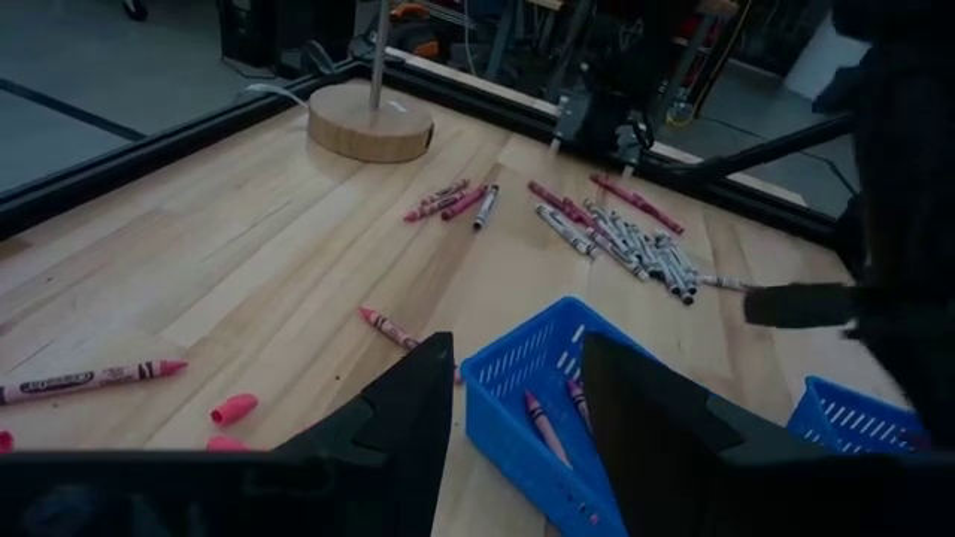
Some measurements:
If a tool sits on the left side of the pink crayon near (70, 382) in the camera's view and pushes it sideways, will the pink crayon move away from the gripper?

no

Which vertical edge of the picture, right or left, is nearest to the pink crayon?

left

